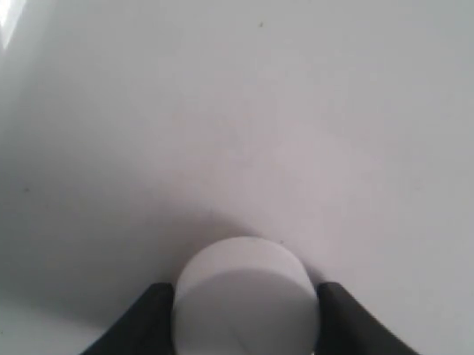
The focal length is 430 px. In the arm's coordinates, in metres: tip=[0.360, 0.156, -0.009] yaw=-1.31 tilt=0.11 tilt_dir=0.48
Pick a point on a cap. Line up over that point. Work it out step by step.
Cap: pixel (244, 313)
Going straight down, the gripper lands at: (247, 317)
Offset right in the picture: about -0.001 m
Offset up in the picture: about 0.011 m
Picture right, in the arm's axes = (cos(yaw), sin(yaw)) = (cos(-1.31), sin(-1.31)) = (0.258, -0.966)
Picture up, in the arm's axes = (-sin(yaw), cos(yaw)) = (0.966, 0.258)
Move = offset right * picture right + offset up * picture up = -0.001 * (0.258, -0.966) + 0.011 * (0.966, 0.258) = (0.010, 0.004) m
Goal = tip + move = (0.360, 0.156) + (0.010, 0.004) = (0.370, 0.160) m
Distance to move = sqrt(0.010^2 + 0.004^2) = 0.011 m
Lined up before the move (within 0.02 m)? 0.011 < 0.02, so yes
